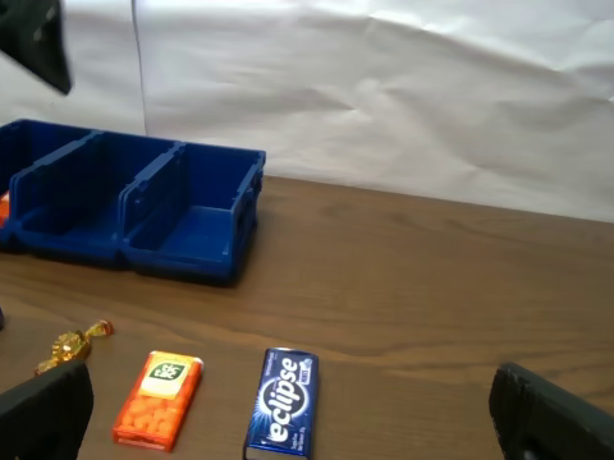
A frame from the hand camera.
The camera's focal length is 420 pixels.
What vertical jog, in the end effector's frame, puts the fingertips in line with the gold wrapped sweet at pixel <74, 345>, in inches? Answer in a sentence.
For the arm to point straight at the gold wrapped sweet at pixel <74, 345>, its up/down shift in the gripper frame is 5.4 inches down.
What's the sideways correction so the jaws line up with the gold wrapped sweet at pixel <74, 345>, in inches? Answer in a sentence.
Compared with the fingertips, the gold wrapped sweet at pixel <74, 345> sits off to the side by 6.3 inches left.
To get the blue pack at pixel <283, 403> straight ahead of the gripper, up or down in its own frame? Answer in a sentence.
For pointing at the blue pack at pixel <283, 403>, the required vertical shift in the gripper's frame is down.
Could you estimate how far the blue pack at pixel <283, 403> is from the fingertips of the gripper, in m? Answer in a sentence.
The blue pack at pixel <283, 403> sits 0.174 meters from the gripper's fingertips.
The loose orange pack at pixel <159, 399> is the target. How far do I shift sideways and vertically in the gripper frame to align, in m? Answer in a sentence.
The in-plane displacement from the gripper axis to the loose orange pack at pixel <159, 399> amounts to 0.089 meters left and 0.144 meters down.
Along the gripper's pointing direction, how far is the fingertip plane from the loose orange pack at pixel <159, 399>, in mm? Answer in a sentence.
The loose orange pack at pixel <159, 399> lies ahead of the gripper tips, along the gripper axis, by 108 millimeters.
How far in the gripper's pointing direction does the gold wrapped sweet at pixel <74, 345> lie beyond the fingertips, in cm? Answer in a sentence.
The gold wrapped sweet at pixel <74, 345> lies ahead of the gripper tips, along the gripper axis, by 14.7 centimeters.
